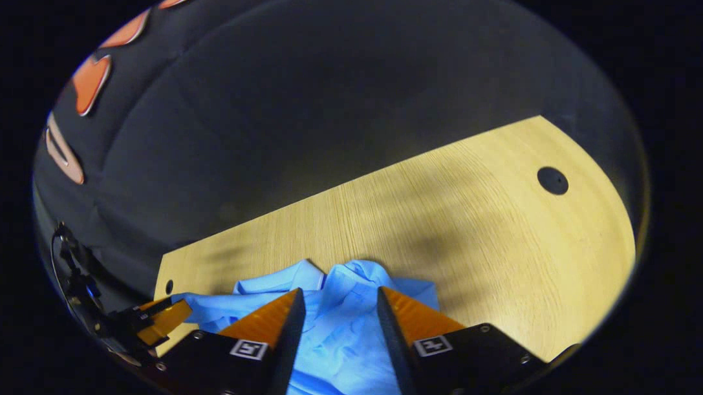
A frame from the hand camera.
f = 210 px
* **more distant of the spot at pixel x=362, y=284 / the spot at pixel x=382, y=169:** The spot at pixel x=382, y=169.
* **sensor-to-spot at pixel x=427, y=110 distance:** 21.2 centimetres.
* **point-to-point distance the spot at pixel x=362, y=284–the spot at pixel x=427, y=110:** 23.4 centimetres.
